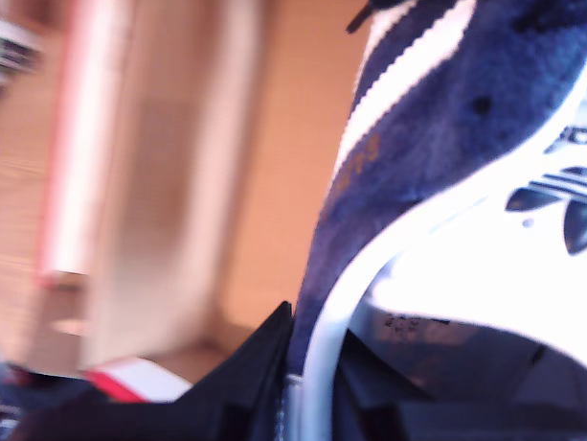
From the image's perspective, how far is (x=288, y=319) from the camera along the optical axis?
0.116 meters

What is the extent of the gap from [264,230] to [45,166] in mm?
331

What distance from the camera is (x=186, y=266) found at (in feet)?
1.231

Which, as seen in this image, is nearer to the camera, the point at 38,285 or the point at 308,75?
the point at 308,75

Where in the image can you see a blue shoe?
[441,155]

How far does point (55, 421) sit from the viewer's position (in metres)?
0.055

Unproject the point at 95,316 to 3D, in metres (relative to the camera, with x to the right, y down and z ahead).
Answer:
(-0.141, 0.069, 0.312)

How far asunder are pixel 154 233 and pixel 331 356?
0.280 meters

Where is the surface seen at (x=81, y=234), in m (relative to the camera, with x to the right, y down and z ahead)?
(-0.221, 0.015, 0.457)

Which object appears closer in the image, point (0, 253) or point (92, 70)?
point (92, 70)

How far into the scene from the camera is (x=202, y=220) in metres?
0.379

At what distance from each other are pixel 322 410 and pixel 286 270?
0.835 feet

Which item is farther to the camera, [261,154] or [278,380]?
[261,154]

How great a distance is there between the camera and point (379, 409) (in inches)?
2.51

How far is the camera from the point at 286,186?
0.349m

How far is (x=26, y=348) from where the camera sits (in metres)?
0.337

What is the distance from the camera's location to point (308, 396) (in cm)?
9.0
